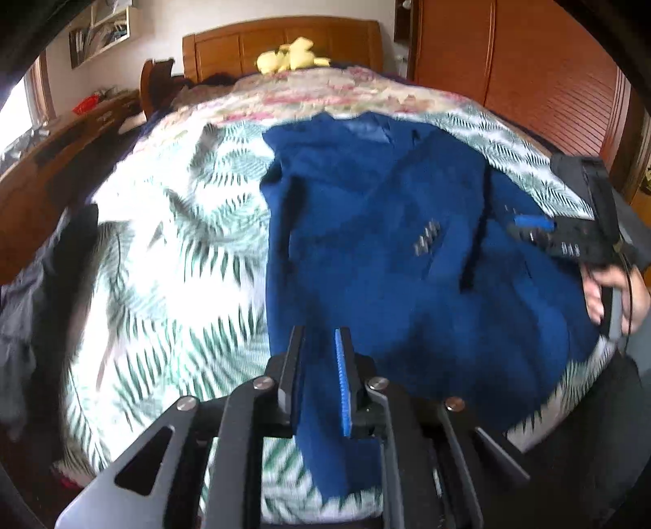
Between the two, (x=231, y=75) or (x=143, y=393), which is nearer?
(x=143, y=393)

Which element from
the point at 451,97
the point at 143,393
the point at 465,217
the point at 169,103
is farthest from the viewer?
the point at 169,103

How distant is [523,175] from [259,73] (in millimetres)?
1603

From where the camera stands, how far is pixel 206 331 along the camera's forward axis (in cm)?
17.4

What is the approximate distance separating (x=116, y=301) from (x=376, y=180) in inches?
13.75

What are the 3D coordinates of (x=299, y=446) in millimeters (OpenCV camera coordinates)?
(-15, 107, 119)

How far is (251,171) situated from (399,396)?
39.4 cm

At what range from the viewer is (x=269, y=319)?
170 millimetres

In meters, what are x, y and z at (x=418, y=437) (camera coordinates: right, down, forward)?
(0.025, 0.045, 0.051)

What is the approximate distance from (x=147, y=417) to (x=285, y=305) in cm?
14.0

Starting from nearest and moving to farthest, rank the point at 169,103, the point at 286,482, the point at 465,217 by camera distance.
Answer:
the point at 286,482
the point at 465,217
the point at 169,103

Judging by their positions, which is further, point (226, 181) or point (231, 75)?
point (231, 75)

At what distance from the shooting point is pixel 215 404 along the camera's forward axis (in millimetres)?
68

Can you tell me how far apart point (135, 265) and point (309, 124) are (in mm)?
466

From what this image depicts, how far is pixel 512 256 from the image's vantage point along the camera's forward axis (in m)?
0.209

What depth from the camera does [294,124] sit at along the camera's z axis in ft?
1.659

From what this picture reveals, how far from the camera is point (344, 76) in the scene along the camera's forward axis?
1196 millimetres

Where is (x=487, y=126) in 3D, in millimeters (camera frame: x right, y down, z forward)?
(510, -439, 576)

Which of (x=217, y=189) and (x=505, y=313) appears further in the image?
(x=217, y=189)

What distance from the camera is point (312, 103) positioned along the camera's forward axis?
0.765 m

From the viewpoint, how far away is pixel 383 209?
27.5 cm

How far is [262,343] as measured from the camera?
0.170 metres

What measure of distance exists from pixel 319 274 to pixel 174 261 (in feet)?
0.492
